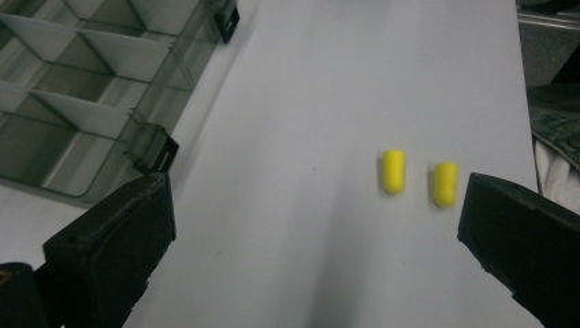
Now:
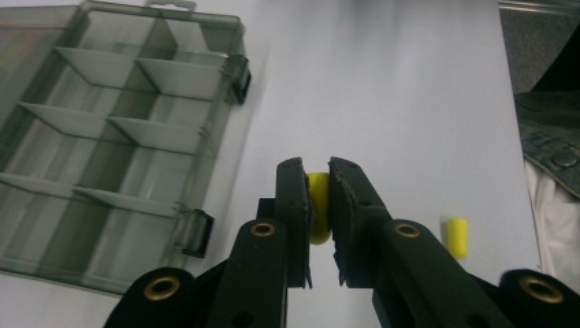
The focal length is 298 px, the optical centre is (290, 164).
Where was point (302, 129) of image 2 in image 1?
[286, 70]
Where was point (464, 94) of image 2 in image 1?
[465, 47]
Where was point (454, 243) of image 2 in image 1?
[441, 188]
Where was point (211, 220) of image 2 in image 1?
[175, 146]
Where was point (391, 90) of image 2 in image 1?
[386, 39]
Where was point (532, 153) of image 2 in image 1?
[545, 134]
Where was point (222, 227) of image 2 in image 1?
[187, 157]
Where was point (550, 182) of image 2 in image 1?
[564, 164]
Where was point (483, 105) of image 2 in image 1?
[486, 58]
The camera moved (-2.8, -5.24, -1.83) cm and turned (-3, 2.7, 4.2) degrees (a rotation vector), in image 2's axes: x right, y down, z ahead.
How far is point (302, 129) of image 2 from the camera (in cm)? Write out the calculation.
Match in image 1: (286, 70)
Lens distortion: small
With the camera's turn undone = (286, 70) rotated by (3, -2.7, -4.2) degrees = (264, 53)
Disparity in y = 53 - 129 = -76 px
Pixels from centre = 53 - 164 = -111 px
Depth = (focal length * move down - pixels from centre * move ahead) / disparity = (298 * (-5.24) - (-111) * (-1.83)) / (-76) = (-1561.52 - 203.13) / (-76) = -1764.65 / (-76) = 23.2 cm
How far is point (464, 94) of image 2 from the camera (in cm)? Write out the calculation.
Match in image 1: (465, 47)
Lens distortion: small
With the camera's turn undone = (465, 47) rotated by (3, -2.7, -4.2) degrees = (441, 20)
Disparity in y = 20 - 94 = -74 px
Pixels from centre = 20 - 164 = -144 px
Depth = (focal length * move down - pixels from centre * move ahead) / disparity = (298 * (-5.24) - (-144) * (-1.83)) / (-74) = (-1561.52 - 263.52) / (-74) = -1825.04 / (-74) = 24.7 cm
